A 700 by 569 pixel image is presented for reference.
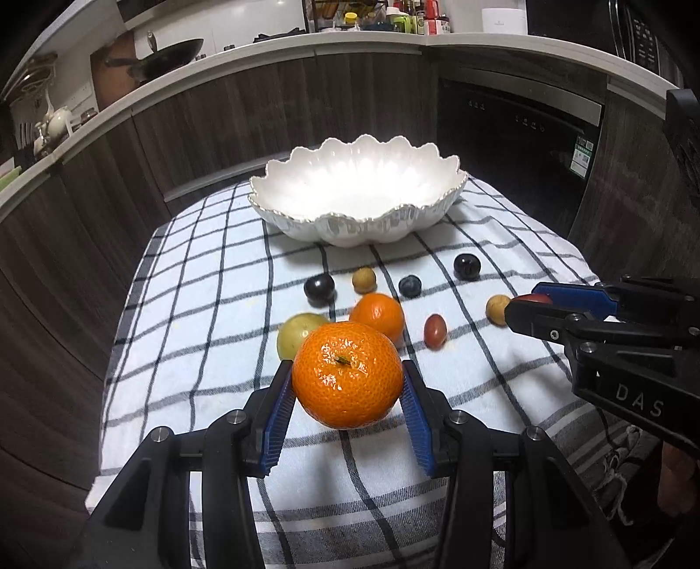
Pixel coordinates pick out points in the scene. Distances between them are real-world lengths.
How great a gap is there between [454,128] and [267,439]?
3.114 ft

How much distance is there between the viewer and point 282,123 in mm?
692

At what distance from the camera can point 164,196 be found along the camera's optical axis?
28.08 inches

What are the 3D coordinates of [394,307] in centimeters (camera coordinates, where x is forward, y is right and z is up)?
(19.7, 3.6, -0.7)

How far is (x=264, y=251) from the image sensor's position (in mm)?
320

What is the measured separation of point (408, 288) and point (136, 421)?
0.290 metres

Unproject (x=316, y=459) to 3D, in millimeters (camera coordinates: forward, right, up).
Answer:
(156, -20, -108)

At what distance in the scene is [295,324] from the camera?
0.611 ft

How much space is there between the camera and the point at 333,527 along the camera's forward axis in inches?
4.80

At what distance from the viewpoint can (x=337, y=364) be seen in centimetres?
9.4

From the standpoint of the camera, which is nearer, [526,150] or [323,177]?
[323,177]

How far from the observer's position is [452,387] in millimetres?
181

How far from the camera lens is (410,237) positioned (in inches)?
12.19

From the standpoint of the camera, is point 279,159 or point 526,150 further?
point 279,159

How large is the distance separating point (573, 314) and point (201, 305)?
0.316 meters

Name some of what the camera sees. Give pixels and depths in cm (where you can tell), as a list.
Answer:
- white scalloped bowl [280,186]: 36.8 cm
- covered table [174,306]: 26.8 cm
- grape [537,299]
- large mandarin [347,375]: 9.2 cm
- wok [173,54]

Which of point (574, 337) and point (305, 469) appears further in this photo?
point (305, 469)

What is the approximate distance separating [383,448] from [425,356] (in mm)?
80
